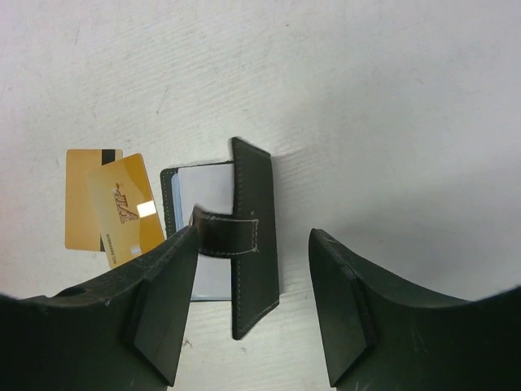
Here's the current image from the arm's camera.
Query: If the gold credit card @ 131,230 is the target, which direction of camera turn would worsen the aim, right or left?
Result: right
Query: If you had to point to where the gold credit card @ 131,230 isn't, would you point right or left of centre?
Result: right
